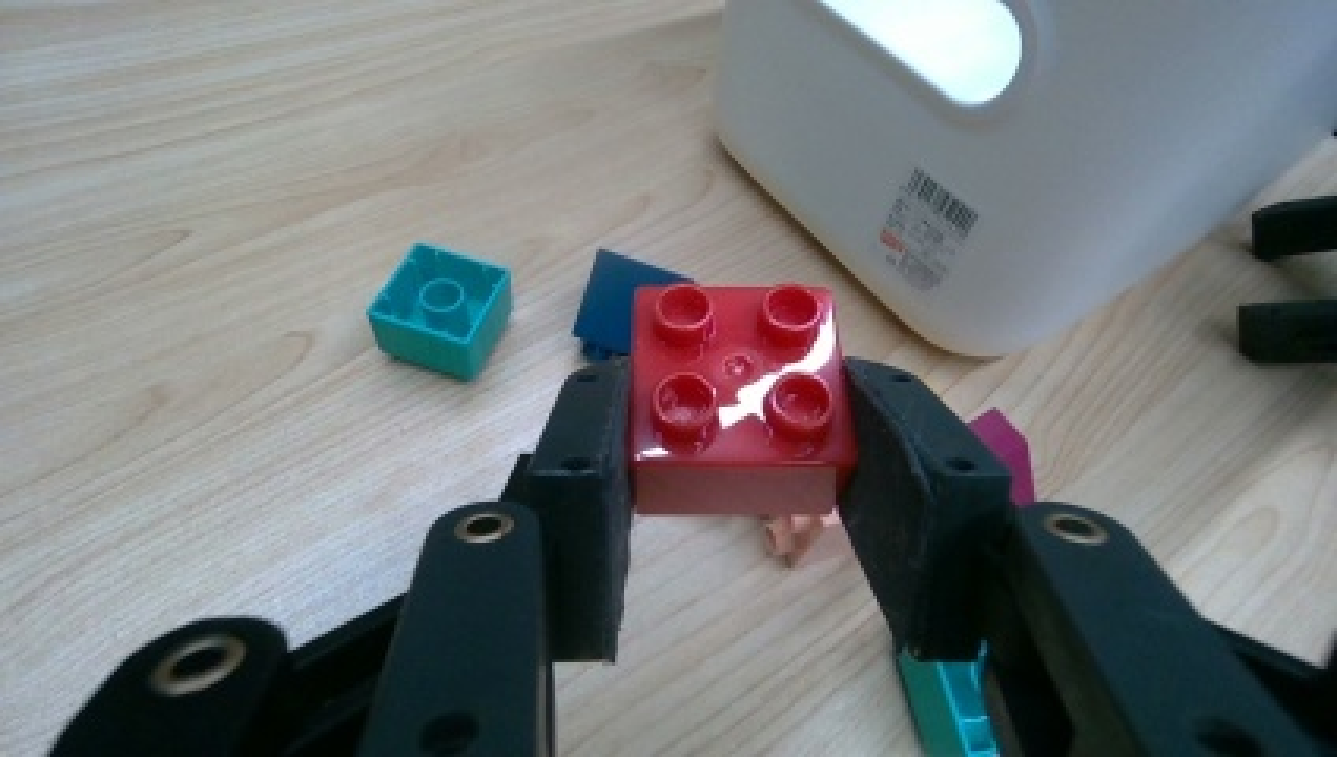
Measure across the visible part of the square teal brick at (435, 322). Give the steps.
Real size ≈ 3.6 cm
Endpoints: (421, 365), (457, 257)
Size in pixels = √((457 - 421)² + (365 - 257)²) = 114 px
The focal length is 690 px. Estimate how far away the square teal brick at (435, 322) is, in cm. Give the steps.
Distance = focal length × real size / size in pixels = 690 × 3.6 / 114 = 21.8 cm
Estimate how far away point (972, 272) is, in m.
0.21
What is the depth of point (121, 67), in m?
0.28
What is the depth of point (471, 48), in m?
0.32
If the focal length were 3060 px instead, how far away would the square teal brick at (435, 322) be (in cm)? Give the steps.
Distance = focal length × real size / size in pixels = 3060 × 3.6 / 114 = 96.6 cm
